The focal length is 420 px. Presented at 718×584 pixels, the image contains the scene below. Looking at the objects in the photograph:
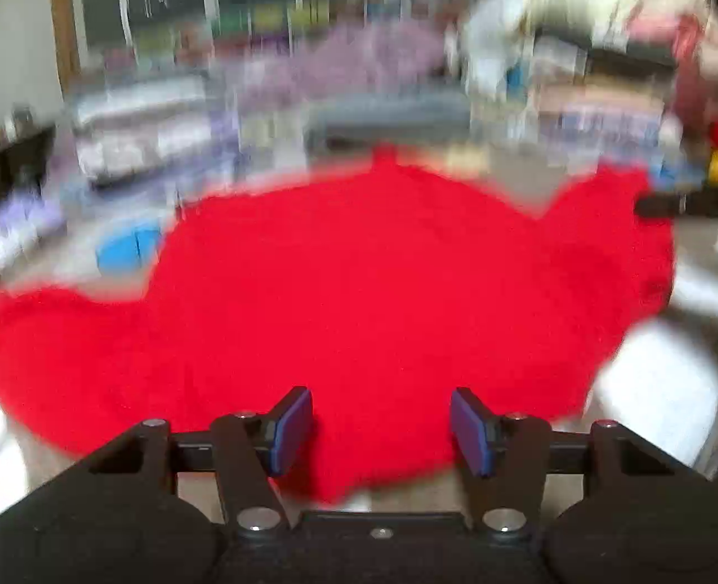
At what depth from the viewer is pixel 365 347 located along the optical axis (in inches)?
8.11

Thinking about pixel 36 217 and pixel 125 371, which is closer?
pixel 125 371

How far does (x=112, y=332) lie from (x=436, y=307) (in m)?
0.200

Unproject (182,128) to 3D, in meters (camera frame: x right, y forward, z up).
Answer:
(-0.251, 0.517, 0.231)

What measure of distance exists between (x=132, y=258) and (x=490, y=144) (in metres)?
0.510

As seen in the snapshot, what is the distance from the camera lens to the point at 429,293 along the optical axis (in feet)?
0.785

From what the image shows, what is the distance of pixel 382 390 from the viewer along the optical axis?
0.180m

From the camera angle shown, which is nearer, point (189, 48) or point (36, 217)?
point (36, 217)

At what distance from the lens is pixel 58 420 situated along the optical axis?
6.55 inches

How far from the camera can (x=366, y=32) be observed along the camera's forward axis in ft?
4.751

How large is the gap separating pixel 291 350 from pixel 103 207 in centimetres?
45.8

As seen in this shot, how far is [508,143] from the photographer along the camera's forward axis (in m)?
0.587

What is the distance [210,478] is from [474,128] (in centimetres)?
54.2

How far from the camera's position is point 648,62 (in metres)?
0.362

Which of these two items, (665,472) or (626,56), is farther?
(626,56)

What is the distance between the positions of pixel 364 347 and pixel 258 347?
5.6 cm

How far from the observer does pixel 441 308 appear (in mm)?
226

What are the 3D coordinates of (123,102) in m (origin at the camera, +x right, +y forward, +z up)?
(-0.324, 0.457, 0.258)

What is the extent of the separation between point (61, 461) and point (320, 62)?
1.616 metres

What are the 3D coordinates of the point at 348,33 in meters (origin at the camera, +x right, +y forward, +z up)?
(-0.058, 1.482, 1.074)

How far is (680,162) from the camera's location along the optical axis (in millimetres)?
411

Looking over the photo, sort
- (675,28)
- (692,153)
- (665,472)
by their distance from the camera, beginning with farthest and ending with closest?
1. (675,28)
2. (692,153)
3. (665,472)

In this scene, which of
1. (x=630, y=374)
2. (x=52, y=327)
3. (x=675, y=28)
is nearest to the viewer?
(x=630, y=374)
